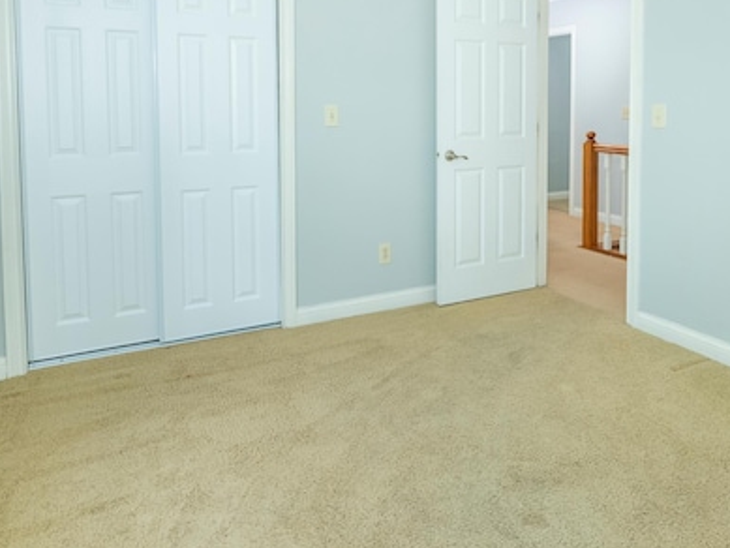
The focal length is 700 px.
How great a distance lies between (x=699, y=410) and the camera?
2.57 meters

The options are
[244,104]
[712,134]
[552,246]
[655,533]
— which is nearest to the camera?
[655,533]

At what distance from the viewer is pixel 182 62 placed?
11.1 feet

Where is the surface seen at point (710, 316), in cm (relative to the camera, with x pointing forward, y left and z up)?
(310, -160, -20)

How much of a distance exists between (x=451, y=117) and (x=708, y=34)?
1.44m

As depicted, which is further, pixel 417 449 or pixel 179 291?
pixel 179 291

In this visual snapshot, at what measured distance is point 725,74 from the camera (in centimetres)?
288

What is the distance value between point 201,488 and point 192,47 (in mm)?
2080

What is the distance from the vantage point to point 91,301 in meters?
3.41

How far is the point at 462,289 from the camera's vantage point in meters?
4.13

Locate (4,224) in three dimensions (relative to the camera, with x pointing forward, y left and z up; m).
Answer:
(3.13, 1.48, 0.21)

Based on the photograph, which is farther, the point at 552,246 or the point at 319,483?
the point at 552,246

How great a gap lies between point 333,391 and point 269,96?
155cm

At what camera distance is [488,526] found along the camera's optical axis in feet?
6.36

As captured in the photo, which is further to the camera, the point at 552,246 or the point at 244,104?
the point at 552,246

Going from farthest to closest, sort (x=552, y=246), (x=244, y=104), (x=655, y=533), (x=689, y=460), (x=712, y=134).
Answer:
(x=552, y=246) → (x=244, y=104) → (x=712, y=134) → (x=689, y=460) → (x=655, y=533)

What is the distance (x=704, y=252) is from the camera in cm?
310

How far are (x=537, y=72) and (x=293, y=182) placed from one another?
1672 millimetres

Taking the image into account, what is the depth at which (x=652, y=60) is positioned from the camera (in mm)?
3249

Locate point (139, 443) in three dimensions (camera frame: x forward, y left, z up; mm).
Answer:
(2569, 761, -579)

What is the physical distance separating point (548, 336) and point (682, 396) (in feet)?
2.86

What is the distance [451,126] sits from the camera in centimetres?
392

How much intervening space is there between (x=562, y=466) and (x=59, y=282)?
7.68 feet
